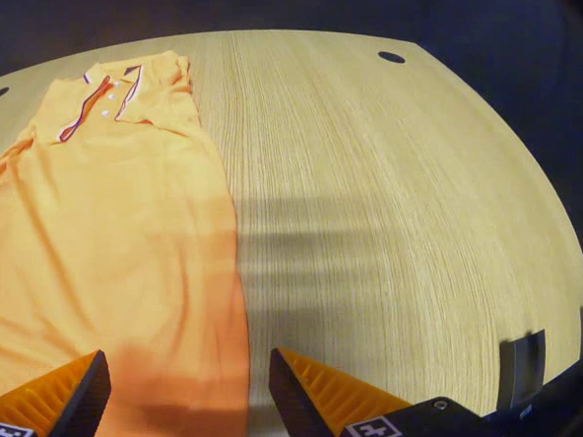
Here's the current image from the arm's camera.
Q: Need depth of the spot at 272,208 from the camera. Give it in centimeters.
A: Close to 26.6 cm.
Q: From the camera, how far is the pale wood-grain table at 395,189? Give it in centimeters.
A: Approximately 29.1 cm.
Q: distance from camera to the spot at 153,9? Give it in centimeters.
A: It's about 47.4 cm away.
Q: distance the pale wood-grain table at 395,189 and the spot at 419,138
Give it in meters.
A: I'd say 0.111 m.
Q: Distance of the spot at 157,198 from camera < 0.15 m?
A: nope
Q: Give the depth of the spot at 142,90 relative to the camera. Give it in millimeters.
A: Somewhere near 348 mm.
